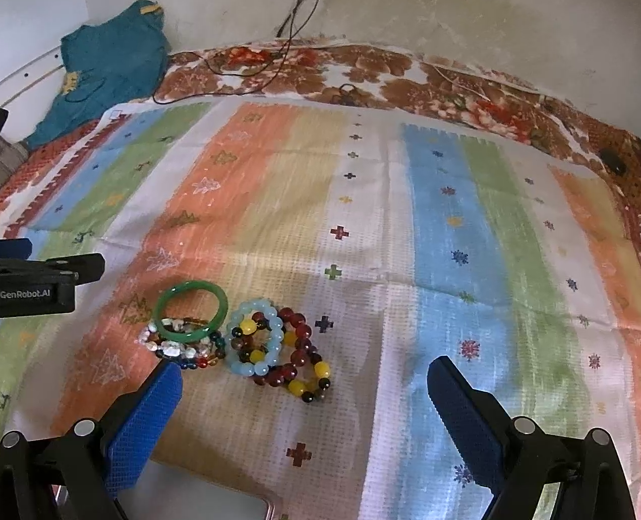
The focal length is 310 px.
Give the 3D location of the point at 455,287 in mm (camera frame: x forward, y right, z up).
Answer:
(303, 142, -27)

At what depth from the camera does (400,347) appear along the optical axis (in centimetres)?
25.9

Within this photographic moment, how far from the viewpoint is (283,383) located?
0.784ft

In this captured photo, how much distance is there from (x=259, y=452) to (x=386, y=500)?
104 millimetres

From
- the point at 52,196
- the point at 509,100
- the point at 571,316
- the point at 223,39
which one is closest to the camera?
the point at 571,316

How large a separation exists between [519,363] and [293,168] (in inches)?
14.63

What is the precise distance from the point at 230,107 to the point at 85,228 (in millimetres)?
371

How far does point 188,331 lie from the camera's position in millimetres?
258

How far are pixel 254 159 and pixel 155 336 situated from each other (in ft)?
0.949

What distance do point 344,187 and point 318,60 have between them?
536 mm

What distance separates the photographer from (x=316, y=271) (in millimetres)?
308

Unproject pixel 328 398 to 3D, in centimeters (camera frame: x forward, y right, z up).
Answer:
(22.9, 0.7, -11.0)

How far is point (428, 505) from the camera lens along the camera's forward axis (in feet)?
0.555

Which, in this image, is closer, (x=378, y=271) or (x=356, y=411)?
(x=356, y=411)

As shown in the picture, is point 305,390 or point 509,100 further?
point 509,100

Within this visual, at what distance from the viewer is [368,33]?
2.280ft

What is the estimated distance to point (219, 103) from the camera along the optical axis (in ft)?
1.882

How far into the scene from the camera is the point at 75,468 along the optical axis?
0.140 ft

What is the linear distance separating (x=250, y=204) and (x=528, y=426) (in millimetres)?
360

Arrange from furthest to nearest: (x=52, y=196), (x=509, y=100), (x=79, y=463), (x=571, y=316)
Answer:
(x=509, y=100), (x=52, y=196), (x=571, y=316), (x=79, y=463)

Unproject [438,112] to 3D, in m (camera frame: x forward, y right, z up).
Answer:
(0.597, 0.262, 0.330)

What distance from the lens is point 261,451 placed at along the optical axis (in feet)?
0.662
